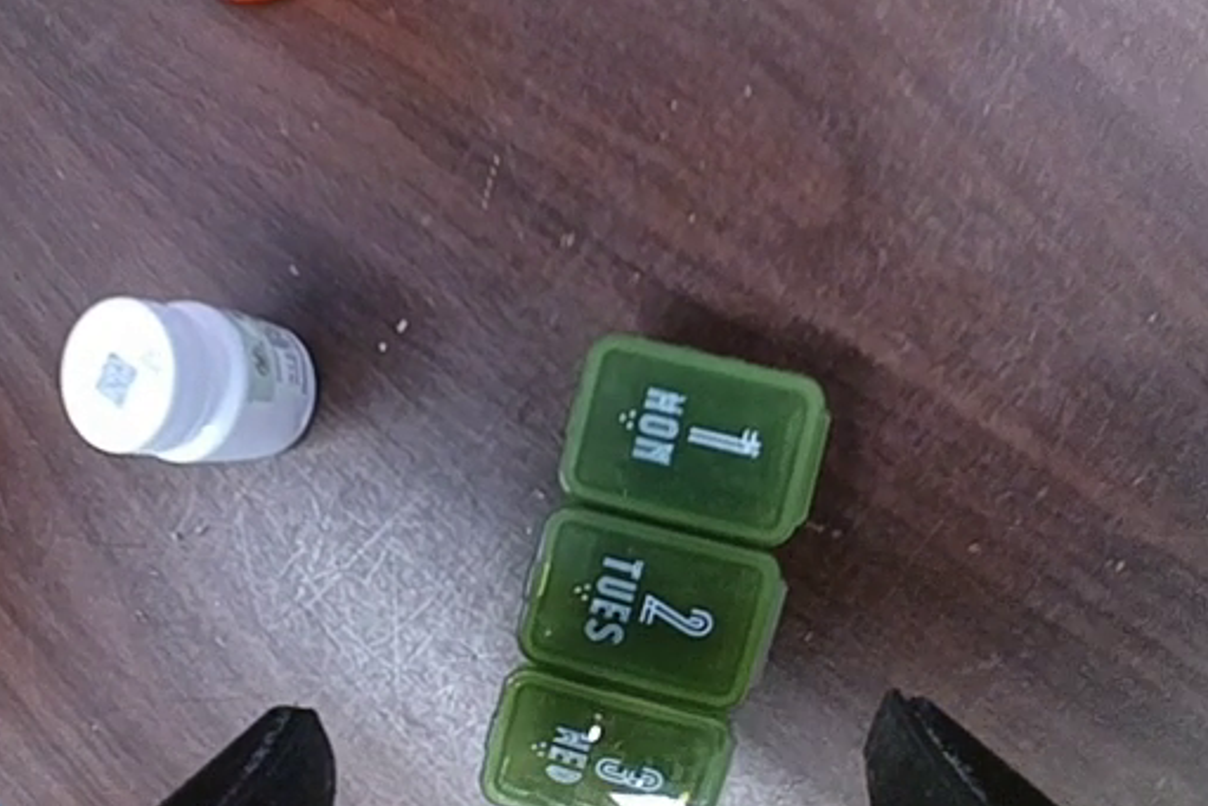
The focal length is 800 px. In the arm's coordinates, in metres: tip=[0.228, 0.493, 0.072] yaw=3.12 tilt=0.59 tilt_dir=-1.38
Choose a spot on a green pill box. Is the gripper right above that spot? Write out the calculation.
Green pill box: pixel (686, 438)
Going straight down, the gripper lands at: (625, 685)
Gap right in the picture ≈ 0.010 m
Gap up in the picture ≈ 0.041 m
Picture right, in the arm's axes = (cos(yaw), sin(yaw)) = (cos(3.12), sin(3.12)) = (-1.000, 0.022)
Picture up, in the arm's axes = (-sin(yaw), cos(yaw)) = (-0.022, -1.000)
Move = gap right * picture right + gap up * picture up = 0.010 * (-1.000, 0.022) + 0.041 * (-0.022, -1.000) = (-0.011, -0.041) m
Goal = tip + move = (0.228, 0.493) + (-0.011, -0.041) = (0.217, 0.452) m
Length of the move = sqrt((-0.011)^2 + (-0.041)^2) = 0.042 m
Lined up (within 0.02 m)? 0.042 >= 0.02, so no
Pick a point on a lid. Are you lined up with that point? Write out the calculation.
Lid: pixel (131, 360)
Going straight down, the gripper lands at: (625, 685)
Gap right in the picture ≈ -0.074 m
Gap up in the picture ≈ 0.052 m
Picture right, in the arm's axes = (cos(yaw), sin(yaw)) = (cos(3.12), sin(3.12)) = (-1.000, 0.022)
Picture up, in the arm's axes = (-sin(yaw), cos(yaw)) = (-0.022, -1.000)
Move = gap right * picture right + gap up * picture up = -0.074 * (-1.000, 0.022) + 0.052 * (-0.022, -1.000) = (0.073, -0.054) m
Goal = tip + move = (0.228, 0.493) + (0.073, -0.054) = (0.301, 0.439) m
Length of the move = sqrt(0.073^2 + (-0.054)^2) = 0.091 m
Lined up (within 0.02 m)? 0.091 >= 0.02, so no
